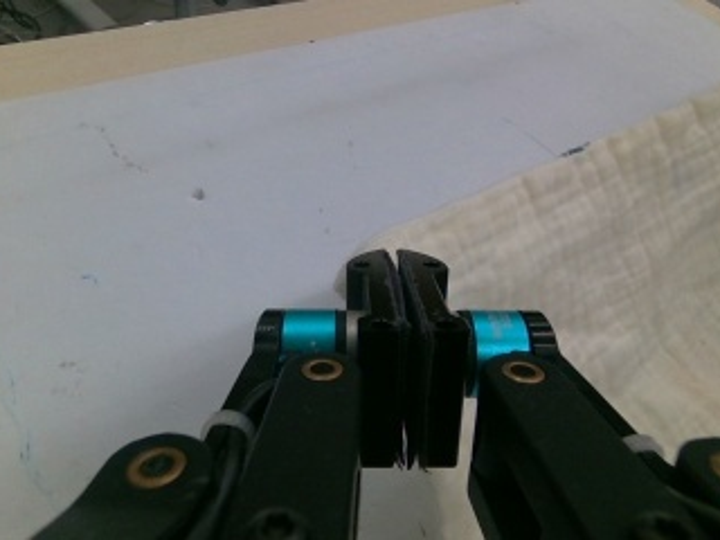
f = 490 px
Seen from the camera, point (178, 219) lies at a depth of 8.1in.
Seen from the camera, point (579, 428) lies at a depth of 2.4in.
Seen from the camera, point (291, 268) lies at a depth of 8.0in.
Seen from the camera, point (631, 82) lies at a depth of 14.4in.
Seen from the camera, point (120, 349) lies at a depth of 6.6in.
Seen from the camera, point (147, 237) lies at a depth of 7.7in.
